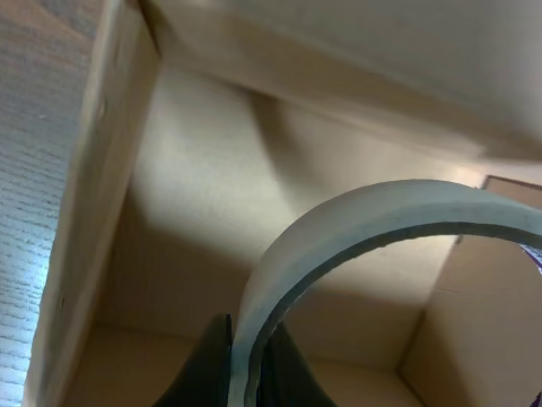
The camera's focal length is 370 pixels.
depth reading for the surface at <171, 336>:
0.185 m
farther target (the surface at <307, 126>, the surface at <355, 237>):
the surface at <307, 126>
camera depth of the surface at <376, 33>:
0.074 m
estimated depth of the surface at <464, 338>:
0.196 m
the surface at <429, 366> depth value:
0.212 m
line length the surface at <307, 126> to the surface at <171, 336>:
0.126 m
